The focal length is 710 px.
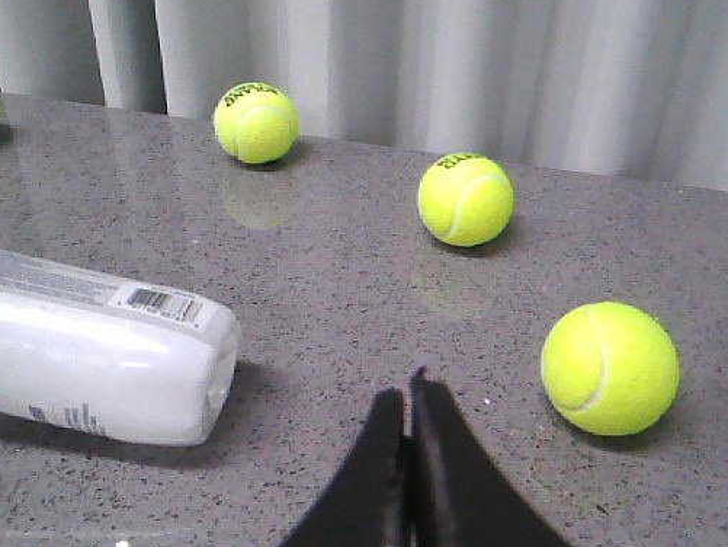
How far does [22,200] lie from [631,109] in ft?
1.609

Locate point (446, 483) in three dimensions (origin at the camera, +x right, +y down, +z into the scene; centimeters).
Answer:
(1.0, 2.4, 8.4)

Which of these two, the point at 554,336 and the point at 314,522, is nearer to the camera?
the point at 314,522

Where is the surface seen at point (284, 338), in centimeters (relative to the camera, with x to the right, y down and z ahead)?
(-4.7, 3.8, 42.8)

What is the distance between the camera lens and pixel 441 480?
0.085 meters

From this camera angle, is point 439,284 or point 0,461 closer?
point 0,461

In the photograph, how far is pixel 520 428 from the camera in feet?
1.226

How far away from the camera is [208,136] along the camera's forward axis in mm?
656

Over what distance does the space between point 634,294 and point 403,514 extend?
1.404 feet

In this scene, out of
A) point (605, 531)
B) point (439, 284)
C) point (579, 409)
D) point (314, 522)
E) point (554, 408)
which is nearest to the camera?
point (314, 522)

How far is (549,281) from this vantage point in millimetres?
483

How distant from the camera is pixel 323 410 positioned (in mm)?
381

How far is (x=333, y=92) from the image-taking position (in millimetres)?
637

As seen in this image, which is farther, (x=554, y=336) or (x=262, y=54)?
(x=262, y=54)

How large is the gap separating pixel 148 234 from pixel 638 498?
1.179 feet

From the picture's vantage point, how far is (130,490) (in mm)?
339

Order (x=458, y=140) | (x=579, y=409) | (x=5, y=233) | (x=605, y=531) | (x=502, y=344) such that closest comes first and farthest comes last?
1. (x=605, y=531)
2. (x=579, y=409)
3. (x=502, y=344)
4. (x=5, y=233)
5. (x=458, y=140)

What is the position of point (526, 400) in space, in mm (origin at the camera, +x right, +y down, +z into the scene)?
(89, 69, 390)

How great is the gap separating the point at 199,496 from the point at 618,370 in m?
0.203

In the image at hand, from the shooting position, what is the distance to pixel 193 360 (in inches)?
12.37

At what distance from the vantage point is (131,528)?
32.3 centimetres

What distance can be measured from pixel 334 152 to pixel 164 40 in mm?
190

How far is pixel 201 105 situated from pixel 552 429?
0.479 metres
